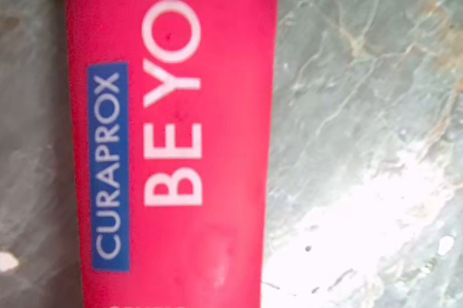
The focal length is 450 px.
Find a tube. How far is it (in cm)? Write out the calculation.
Position in the image: (171, 10)
Edges: (80, 245), (261, 252)
Span in pixels = sqrt((261 - 80)**2 + (252 - 245)**2) = 181 px
Physical span ~ 3.1 cm
Depth = focal length * physical span / span in pixels = 450 * 3.1 / 181 = 7.7 cm
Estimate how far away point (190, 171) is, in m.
0.07
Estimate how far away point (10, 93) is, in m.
0.09
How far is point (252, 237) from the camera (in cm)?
7.7
